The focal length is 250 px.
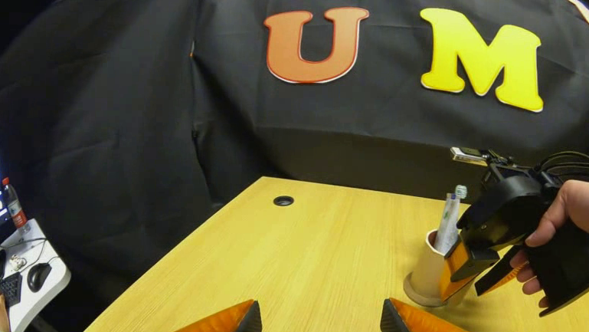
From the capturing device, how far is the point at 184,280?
330 mm

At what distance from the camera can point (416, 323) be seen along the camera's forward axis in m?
0.089

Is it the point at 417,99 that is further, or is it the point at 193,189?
the point at 193,189

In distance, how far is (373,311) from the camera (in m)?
0.264

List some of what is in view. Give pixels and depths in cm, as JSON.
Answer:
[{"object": "desktop", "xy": [296, 264], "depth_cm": 37.2}, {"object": "coaster", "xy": [417, 298], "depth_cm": 27.5}]

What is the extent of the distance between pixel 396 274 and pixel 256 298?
22.5cm

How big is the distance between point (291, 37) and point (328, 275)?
2.163 ft

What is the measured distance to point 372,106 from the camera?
1.894 feet

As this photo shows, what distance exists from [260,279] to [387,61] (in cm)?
60.5

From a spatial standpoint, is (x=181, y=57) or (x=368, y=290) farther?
(x=181, y=57)

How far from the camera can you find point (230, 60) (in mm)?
654

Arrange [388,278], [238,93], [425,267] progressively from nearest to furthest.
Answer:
1. [425,267]
2. [388,278]
3. [238,93]

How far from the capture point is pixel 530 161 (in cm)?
43.2

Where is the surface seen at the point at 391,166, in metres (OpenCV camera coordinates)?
(0.249, -0.006, 0.599)

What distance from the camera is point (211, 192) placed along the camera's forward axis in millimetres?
816

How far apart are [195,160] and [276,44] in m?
0.463

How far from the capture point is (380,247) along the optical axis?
40.2 cm

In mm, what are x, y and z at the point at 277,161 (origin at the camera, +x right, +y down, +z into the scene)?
(-49, -16, 712)
